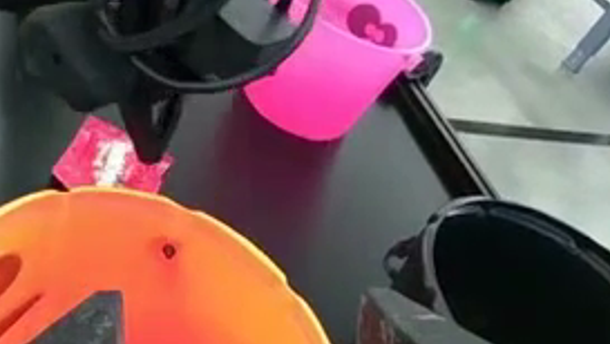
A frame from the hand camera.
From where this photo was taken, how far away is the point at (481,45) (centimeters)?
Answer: ~328.2 cm.
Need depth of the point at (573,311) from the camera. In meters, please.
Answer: ~0.503 m.
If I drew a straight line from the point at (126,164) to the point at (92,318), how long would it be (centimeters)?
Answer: ~46.1 cm.
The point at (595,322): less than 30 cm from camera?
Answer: No.
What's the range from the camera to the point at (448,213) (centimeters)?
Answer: ~44.0 cm.
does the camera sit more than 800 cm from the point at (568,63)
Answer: No.
